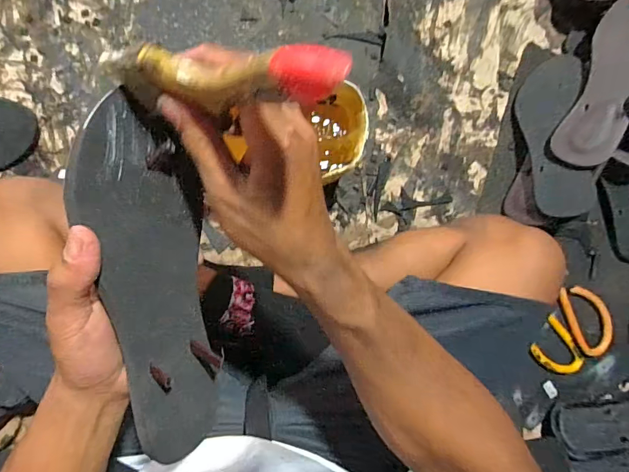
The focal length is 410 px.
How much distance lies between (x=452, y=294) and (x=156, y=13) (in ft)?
1.775

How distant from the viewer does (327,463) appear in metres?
0.407

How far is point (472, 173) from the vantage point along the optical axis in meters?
0.627

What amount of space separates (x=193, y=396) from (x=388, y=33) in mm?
550

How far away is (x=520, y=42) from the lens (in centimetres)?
64.9

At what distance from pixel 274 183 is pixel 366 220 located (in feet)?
1.291

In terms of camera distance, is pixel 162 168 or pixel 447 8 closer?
pixel 162 168

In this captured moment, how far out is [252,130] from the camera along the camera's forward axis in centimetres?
22.2

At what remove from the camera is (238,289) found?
1.565 ft

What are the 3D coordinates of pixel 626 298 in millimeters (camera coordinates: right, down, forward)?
(433, 87, 641)

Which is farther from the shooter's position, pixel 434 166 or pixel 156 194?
pixel 434 166

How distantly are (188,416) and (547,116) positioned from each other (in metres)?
0.584

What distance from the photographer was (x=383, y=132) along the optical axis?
2.029 feet

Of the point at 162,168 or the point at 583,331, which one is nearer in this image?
the point at 162,168

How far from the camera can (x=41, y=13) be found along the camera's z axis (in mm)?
534

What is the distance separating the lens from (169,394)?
0.269 meters

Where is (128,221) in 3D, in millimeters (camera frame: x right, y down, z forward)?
(-116, -9, 244)

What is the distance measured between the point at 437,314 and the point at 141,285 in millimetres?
318

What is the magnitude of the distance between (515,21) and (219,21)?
43.8cm

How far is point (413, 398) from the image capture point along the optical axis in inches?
11.45

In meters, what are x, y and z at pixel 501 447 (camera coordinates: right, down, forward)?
(0.124, 0.143, 0.301)
